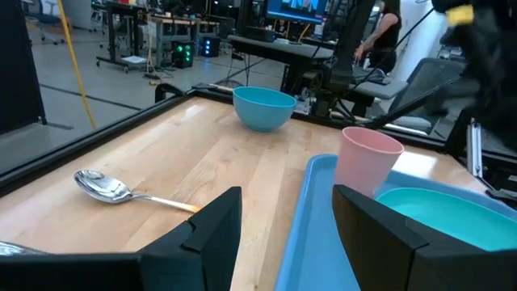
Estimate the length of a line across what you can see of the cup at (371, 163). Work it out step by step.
Actual size ~ 7.2 cm
Edge pixels: (339, 151), (389, 170)
Size in the image = sqrt((389 - 339)**2 + (170 - 151)**2) = 53 px
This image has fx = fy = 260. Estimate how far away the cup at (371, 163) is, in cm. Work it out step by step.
Distance from the camera = focal length * actual size / size in the image = 260 * 7.2 / 53 = 35.3 cm
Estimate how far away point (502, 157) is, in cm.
70.9
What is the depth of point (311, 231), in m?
0.337
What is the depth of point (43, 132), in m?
2.142
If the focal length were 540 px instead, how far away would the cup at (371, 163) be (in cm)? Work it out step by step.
Distance from the camera = focal length * actual size / size in the image = 540 * 7.2 / 53 = 73.4 cm
